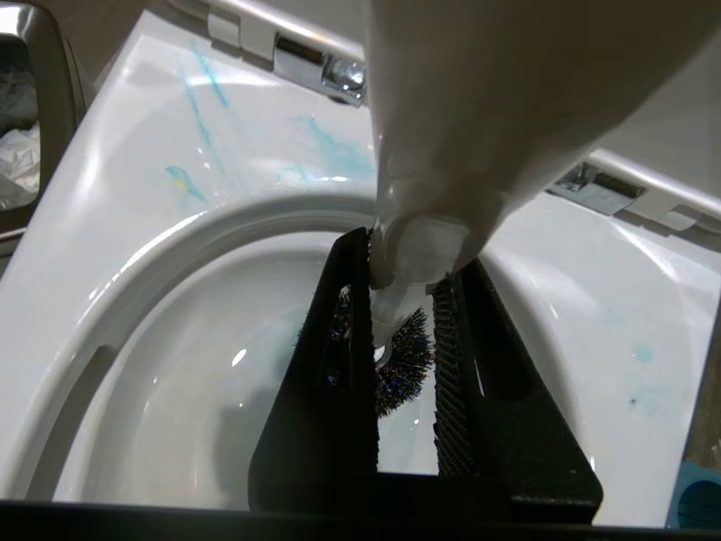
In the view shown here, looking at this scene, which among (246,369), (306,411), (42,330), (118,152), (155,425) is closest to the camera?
(306,411)

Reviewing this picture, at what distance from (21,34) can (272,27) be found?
11.79 inches

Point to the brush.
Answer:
(407, 361)

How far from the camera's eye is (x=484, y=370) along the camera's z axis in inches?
3.58

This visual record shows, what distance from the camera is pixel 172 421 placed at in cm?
35.0

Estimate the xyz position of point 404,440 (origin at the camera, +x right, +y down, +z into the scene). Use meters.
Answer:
(0.035, 0.138, 0.396)

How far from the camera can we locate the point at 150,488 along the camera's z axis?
0.335 m

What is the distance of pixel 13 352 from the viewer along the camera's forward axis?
235mm

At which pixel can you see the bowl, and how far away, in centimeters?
(96, 248), 25.5 centimeters

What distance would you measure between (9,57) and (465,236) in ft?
1.733

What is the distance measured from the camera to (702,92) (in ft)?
0.727

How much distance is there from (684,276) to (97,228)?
35.2cm

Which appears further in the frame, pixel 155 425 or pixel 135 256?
pixel 155 425

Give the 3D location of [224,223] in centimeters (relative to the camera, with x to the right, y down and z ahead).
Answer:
(-8.0, -2.8, 28.4)

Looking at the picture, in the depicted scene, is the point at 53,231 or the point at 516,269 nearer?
the point at 53,231

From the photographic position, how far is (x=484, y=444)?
77mm

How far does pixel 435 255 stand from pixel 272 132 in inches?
8.66

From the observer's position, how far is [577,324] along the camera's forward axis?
29.1 centimetres

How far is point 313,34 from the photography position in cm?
26.0
